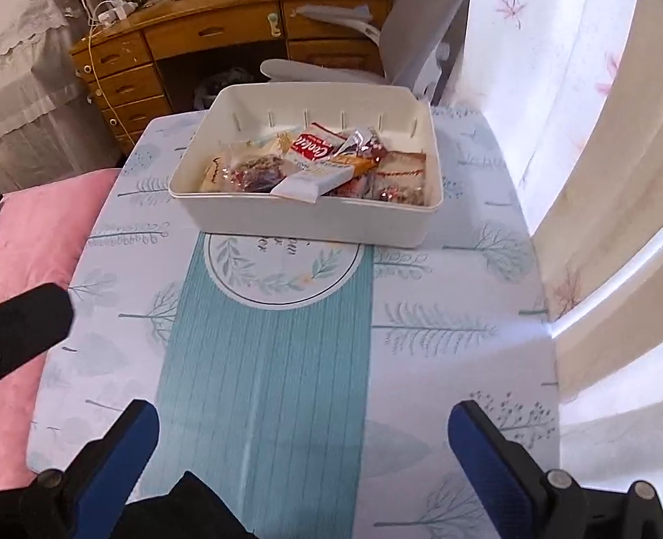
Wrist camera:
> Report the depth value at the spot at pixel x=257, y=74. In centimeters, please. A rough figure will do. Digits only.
148
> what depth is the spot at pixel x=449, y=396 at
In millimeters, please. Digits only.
338
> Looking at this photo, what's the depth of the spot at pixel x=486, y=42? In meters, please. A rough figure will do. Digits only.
0.45
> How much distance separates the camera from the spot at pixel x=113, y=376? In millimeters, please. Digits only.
350
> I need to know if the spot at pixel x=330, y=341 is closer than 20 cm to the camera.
No
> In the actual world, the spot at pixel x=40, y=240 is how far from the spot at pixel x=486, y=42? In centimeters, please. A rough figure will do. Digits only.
99
